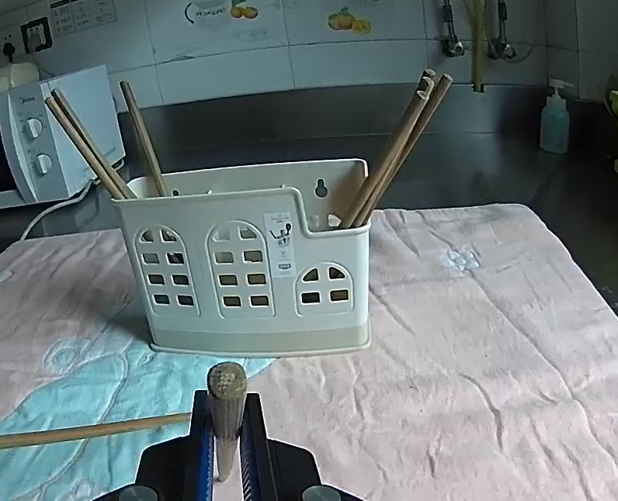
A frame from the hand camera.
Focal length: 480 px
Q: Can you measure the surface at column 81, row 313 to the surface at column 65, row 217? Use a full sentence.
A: The distance of the surface at column 81, row 313 from the surface at column 65, row 217 is about 15.5in.
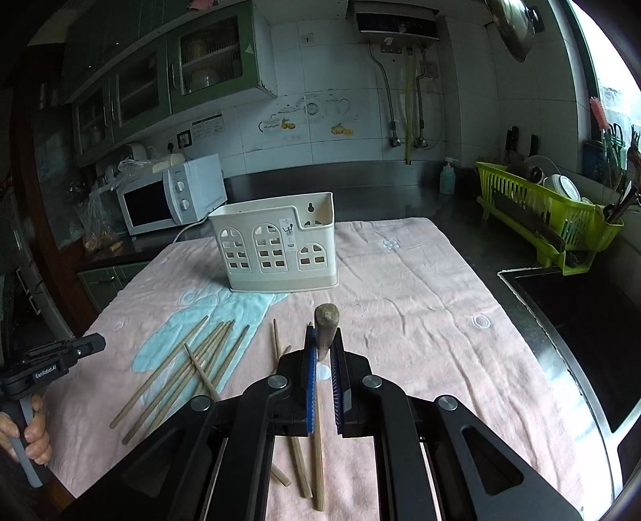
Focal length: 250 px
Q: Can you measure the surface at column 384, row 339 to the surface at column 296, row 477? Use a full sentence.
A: The distance of the surface at column 384, row 339 from the surface at column 296, row 477 is about 7.7in.
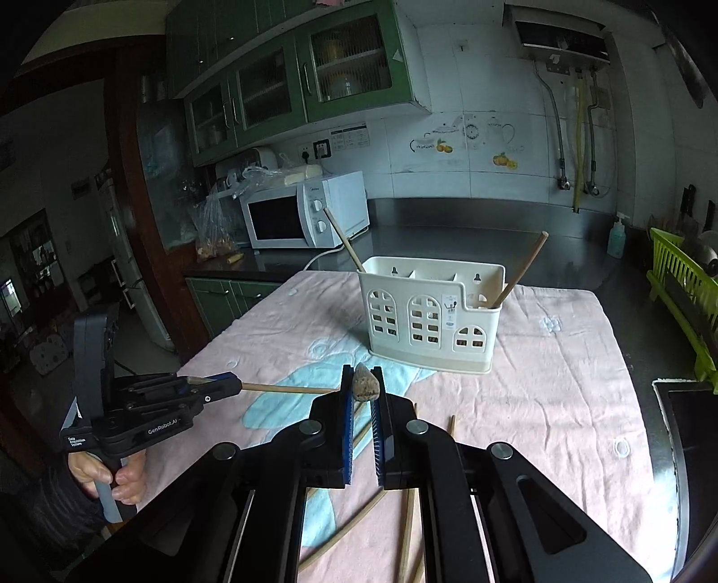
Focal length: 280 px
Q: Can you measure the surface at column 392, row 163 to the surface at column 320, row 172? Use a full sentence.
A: The distance of the surface at column 392, row 163 from the surface at column 320, row 172 is about 12.7in.
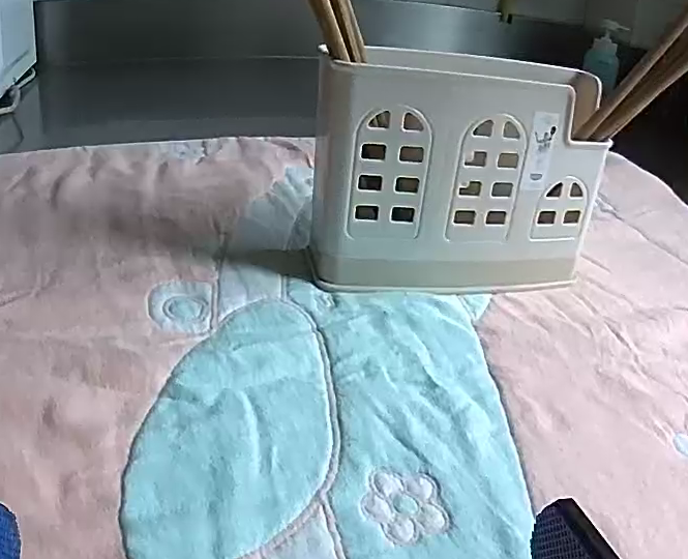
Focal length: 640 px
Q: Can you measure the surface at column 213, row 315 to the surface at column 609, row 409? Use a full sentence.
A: The distance of the surface at column 213, row 315 from the surface at column 609, row 409 is about 9.2in.
